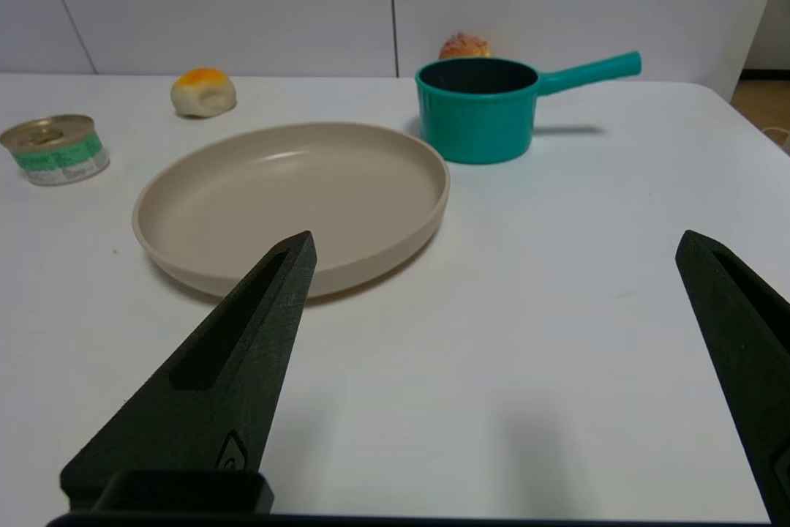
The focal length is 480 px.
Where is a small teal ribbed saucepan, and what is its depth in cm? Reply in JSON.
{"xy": [478, 114], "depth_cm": 39.7}
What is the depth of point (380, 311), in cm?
28.3
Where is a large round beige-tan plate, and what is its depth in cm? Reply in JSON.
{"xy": [200, 271], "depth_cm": 26.1}
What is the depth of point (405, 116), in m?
0.522
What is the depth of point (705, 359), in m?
0.257
